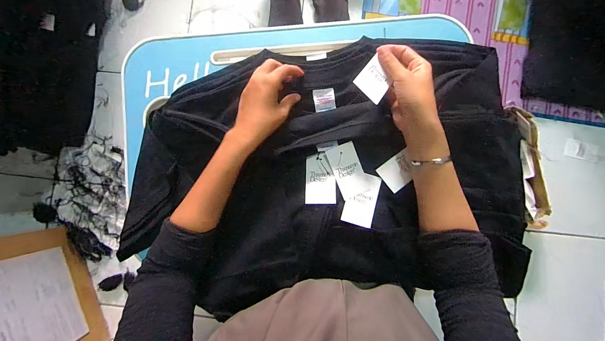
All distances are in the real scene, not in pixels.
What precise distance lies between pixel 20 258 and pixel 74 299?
15.1 cm

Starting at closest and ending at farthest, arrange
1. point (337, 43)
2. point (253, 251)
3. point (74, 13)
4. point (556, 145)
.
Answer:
point (253, 251), point (337, 43), point (74, 13), point (556, 145)

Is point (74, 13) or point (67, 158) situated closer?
point (74, 13)

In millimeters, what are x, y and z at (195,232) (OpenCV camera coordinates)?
(-145, 84, 345)

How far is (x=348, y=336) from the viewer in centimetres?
25.3

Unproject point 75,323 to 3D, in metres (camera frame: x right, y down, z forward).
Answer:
(-0.503, 0.339, 0.565)

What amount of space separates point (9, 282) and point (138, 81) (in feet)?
1.46

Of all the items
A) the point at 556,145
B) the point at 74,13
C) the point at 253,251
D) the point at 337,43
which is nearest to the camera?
the point at 253,251

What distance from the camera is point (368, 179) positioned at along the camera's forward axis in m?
0.39

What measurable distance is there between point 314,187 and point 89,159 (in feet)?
2.12

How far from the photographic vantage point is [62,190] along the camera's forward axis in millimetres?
658

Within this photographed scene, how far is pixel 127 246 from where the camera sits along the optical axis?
1.290 feet

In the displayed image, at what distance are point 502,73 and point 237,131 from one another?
2.394 ft

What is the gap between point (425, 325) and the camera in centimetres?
29.7

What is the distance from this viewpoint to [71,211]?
0.65 m

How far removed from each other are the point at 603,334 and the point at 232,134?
3.138 feet

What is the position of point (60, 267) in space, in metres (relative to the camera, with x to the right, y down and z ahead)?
(-0.549, 0.220, 0.580)

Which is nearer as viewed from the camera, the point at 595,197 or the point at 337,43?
the point at 337,43

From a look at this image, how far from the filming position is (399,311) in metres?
0.31

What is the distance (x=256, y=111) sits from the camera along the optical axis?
34.7cm

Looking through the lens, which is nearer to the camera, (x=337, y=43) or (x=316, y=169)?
(x=316, y=169)

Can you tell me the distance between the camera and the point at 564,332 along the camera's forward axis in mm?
672

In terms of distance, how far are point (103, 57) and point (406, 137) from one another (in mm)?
814
